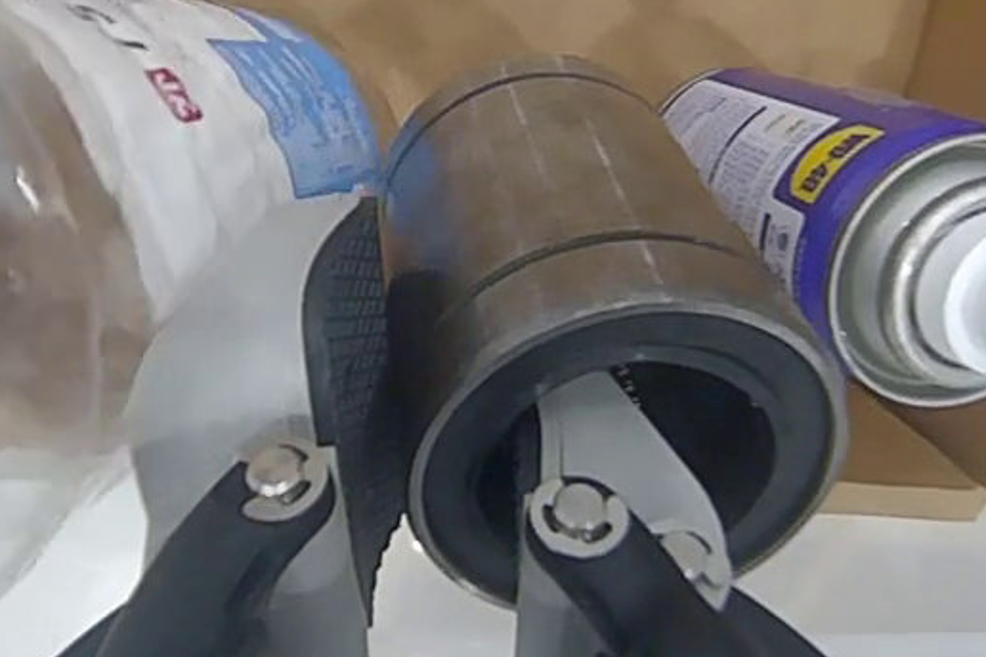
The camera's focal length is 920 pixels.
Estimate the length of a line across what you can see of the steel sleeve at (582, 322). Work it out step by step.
True size ~ 5.1 cm
Endpoints: (389, 357), (782, 287)
Size in pixels = sqrt((782 - 389)**2 + (357 - 287)**2) = 399 px
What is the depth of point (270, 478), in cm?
9.4
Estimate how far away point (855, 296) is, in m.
0.134
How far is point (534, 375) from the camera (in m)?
0.107
